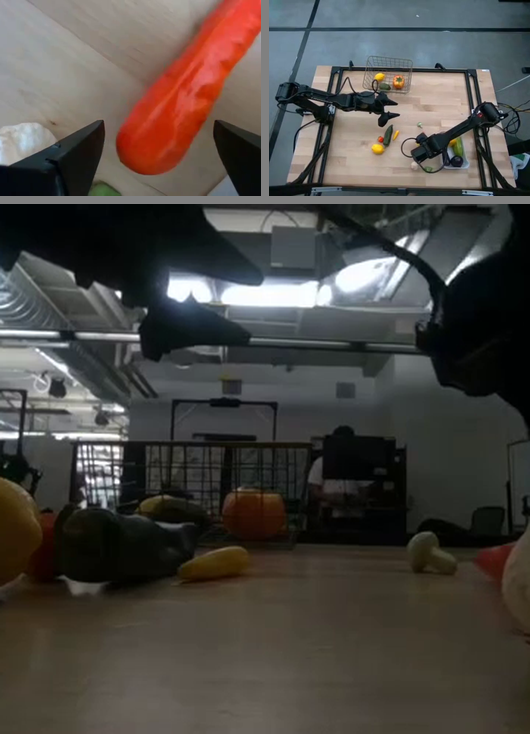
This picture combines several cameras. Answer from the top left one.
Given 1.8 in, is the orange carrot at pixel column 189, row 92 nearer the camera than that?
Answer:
Nope
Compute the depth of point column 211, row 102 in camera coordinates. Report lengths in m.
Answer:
0.087
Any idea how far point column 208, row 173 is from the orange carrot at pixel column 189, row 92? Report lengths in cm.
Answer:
8.8
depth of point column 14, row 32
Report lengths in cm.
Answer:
11.9
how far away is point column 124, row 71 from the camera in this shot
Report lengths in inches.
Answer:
4.6
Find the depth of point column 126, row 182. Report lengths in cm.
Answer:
14.8
